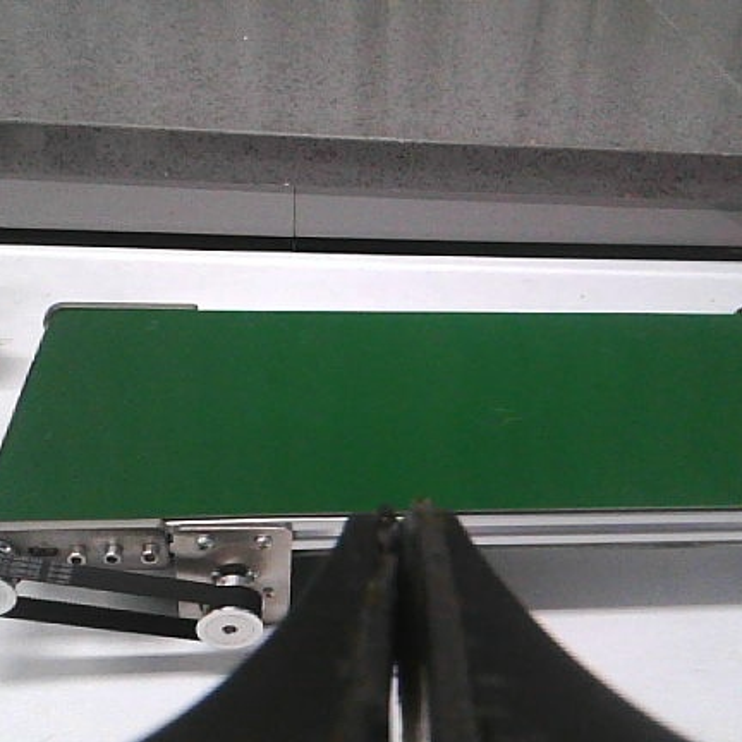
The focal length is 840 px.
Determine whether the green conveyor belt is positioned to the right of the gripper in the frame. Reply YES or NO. NO.
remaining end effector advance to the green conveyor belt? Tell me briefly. Close to 0.275 metres.
